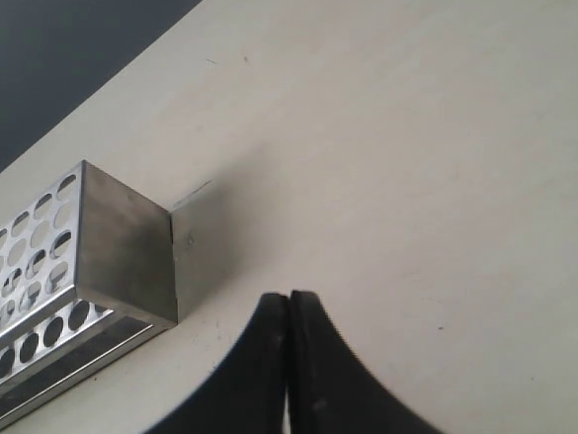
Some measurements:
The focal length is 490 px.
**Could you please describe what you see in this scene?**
A metal rack with rows of round holes sits at the left on a pale, lightly marked surface. A dark, blurry shape rises from the bottom edge, and a dark grey area fills the upper left corner. The rest of the surface is mostly bare apart from a few small specks.

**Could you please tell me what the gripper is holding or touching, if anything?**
The gripper does not appear to be holding or touching anything.

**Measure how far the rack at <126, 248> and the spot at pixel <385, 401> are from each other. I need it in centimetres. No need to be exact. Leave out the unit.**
29

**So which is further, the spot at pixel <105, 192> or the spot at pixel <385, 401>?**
spot at pixel <105, 192>

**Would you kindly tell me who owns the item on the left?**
The photo can't show that.

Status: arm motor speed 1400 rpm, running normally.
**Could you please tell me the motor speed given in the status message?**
1400 rpm.

